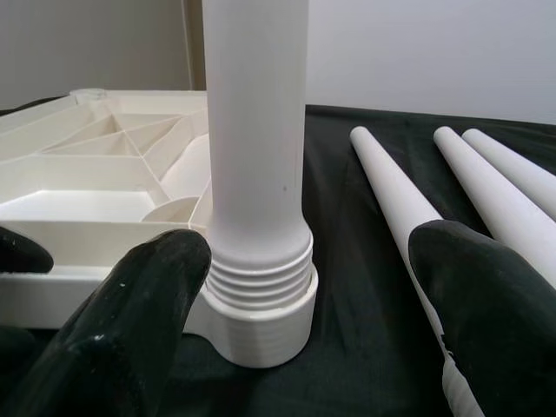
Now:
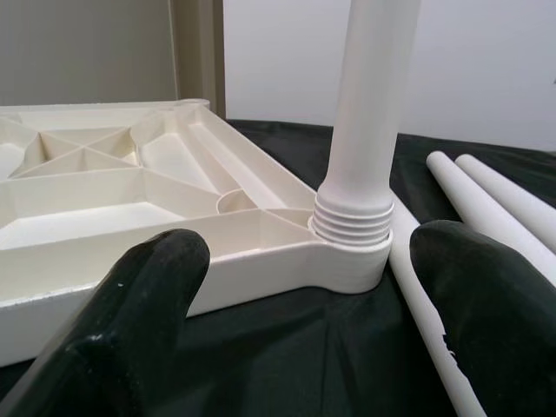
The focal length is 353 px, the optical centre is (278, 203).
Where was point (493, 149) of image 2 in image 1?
[501, 124]
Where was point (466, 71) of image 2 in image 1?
[476, 44]
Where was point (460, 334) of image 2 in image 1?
on the gripper
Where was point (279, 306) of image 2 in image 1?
hidden
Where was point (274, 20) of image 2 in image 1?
out of view
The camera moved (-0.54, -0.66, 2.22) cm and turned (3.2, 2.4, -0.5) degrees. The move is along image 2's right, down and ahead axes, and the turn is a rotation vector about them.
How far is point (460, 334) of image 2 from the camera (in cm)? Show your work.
Same point in image 1: it moves with the camera, so can't triangulate
Estimated depth ≈ 7.6 cm
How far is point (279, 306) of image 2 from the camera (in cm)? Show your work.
Same point in image 1: hidden, so can't triangulate
Estimated depth ≈ 18.9 cm
